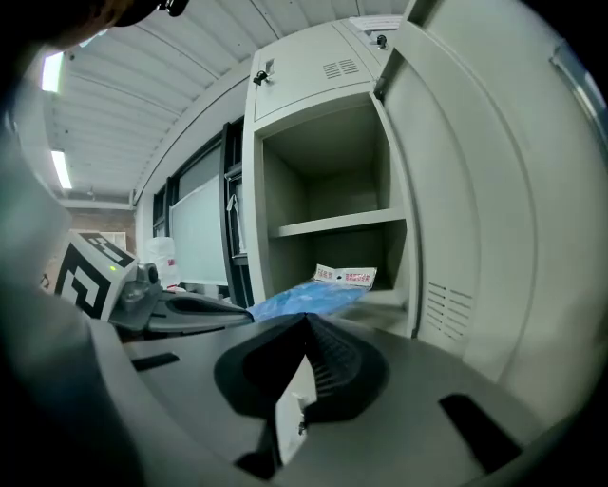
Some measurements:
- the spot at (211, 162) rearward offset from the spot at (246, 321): 139.2 cm
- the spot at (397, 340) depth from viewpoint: 5.4 cm
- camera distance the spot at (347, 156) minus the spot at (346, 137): 11.1 cm
